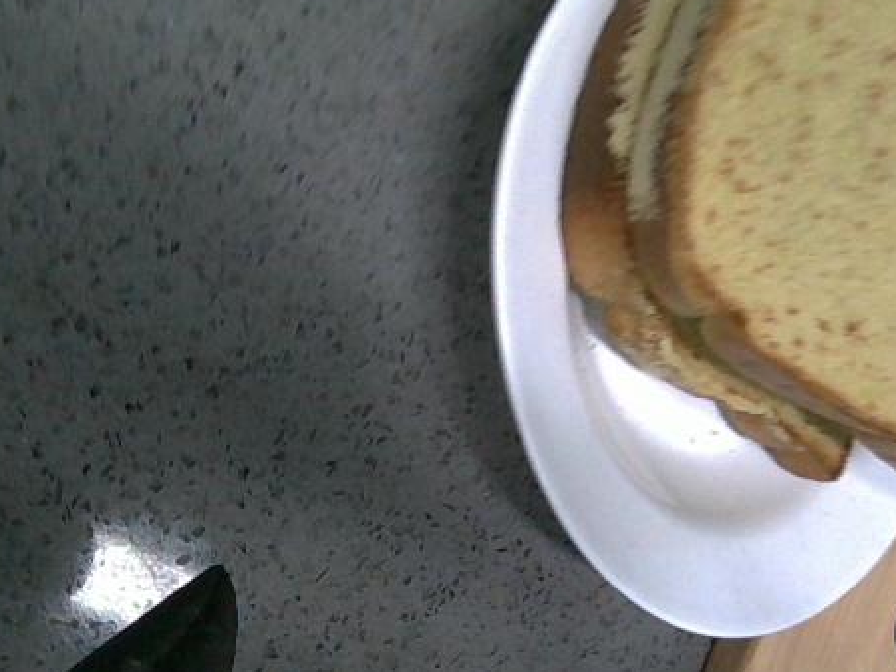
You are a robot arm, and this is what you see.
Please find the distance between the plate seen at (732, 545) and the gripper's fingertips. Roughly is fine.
The straight-line distance between the gripper tips and the plate seen at (732, 545) is 14 centimeters.
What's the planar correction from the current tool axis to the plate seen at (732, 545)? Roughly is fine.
Aligning the claw with the plate seen at (732, 545) in the gripper's own frame takes 6 centimeters right and 7 centimeters down.
